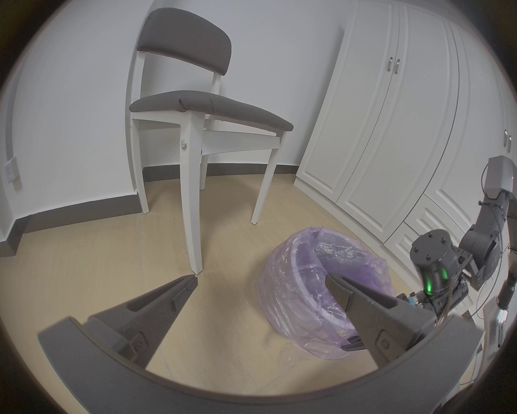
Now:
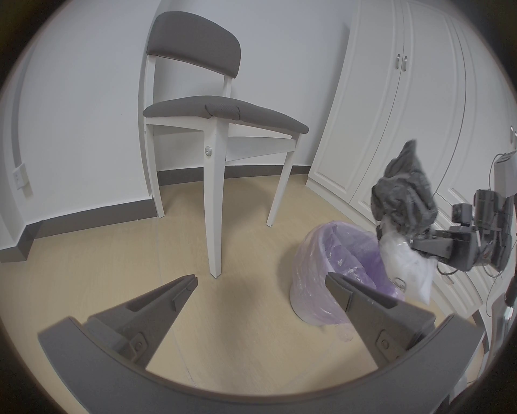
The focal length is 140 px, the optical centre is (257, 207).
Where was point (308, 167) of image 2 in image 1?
[296, 167]
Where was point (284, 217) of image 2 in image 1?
[270, 216]
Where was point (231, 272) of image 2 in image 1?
[213, 269]
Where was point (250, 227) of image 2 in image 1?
[234, 225]
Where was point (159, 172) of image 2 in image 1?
[146, 168]
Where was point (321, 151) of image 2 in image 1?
[309, 151]
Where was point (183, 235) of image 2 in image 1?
[166, 232]
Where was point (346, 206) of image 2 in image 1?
[333, 206]
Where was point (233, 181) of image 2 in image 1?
[220, 179]
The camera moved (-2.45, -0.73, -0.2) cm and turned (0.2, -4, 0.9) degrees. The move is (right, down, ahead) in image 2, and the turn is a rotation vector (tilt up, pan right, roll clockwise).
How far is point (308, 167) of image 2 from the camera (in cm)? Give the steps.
In image 1: (296, 167)
Lens distortion: small
With the camera's turn undone = (296, 167) rotated by (-0.2, 4, -0.9) degrees = (306, 166)
Shift in x = 306 - 308 = -2 px, too small to triangulate
Estimated depth ≈ 134.9 cm
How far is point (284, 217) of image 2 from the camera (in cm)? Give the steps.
In image 1: (270, 216)
Lens distortion: small
With the camera's turn undone = (270, 216) rotated by (-0.2, 4, -0.9) degrees = (280, 216)
Shift in x = 280 - 284 = -4 px, too small to triangulate
Estimated depth ≈ 71.6 cm
